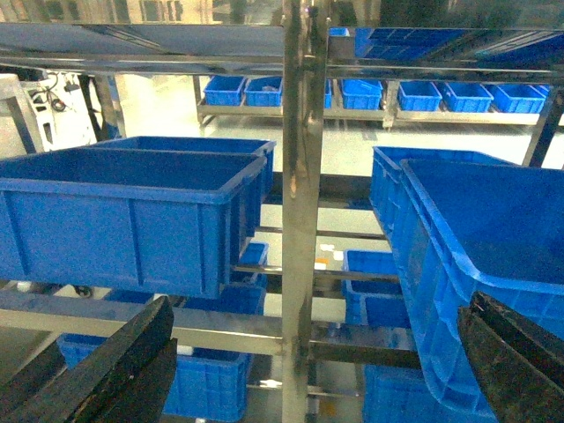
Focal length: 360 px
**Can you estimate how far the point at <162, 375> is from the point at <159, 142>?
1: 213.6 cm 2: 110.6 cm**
2

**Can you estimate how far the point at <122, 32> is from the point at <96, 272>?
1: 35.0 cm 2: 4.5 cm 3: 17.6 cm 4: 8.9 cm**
1

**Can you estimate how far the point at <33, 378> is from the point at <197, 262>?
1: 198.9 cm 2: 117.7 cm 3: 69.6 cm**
3

